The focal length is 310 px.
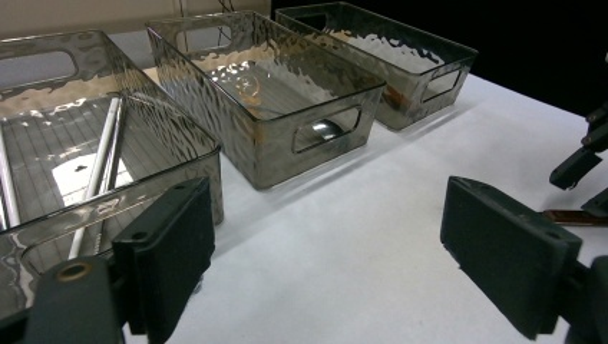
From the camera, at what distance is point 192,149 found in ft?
0.826

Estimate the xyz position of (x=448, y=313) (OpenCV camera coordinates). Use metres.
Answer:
(0.101, 0.099, 0.216)

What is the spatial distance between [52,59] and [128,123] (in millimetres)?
104

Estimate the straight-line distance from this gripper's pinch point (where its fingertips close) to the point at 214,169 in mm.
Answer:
123

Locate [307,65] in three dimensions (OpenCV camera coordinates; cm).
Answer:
(0.5, -13.7, 39.8)

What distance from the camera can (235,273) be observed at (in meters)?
0.224

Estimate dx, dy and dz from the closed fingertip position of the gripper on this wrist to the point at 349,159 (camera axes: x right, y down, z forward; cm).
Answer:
(3.9, -2.1, 22.2)

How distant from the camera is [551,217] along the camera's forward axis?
29.3 centimetres

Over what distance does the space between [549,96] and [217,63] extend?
2.200 ft

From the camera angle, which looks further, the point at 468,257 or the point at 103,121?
the point at 103,121

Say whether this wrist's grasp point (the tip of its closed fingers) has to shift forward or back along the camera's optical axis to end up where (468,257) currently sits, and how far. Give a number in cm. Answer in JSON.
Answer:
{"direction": "back", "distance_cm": 3.1}

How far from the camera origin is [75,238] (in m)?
0.222

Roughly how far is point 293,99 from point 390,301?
0.940 ft

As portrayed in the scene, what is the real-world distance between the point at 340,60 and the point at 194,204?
0.303 metres

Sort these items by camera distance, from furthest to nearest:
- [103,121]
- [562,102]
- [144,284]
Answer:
[562,102]
[103,121]
[144,284]

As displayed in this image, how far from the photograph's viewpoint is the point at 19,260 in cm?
15.7

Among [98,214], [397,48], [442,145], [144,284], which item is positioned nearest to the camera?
[144,284]

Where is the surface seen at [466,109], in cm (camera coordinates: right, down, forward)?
(23.8, -9.2, 45.2)

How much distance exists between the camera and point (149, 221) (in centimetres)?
7.2

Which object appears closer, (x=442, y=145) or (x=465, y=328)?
(x=465, y=328)

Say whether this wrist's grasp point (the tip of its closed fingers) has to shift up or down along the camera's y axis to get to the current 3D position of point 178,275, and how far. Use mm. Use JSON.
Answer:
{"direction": "down", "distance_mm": 18}

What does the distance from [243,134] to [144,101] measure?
124mm

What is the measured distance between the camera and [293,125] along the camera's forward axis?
0.843 feet

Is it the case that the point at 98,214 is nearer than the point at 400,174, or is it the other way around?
the point at 98,214

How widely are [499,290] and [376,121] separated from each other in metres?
0.345

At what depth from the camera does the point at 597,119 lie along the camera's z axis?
11.05 inches

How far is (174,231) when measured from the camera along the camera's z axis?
0.241 ft
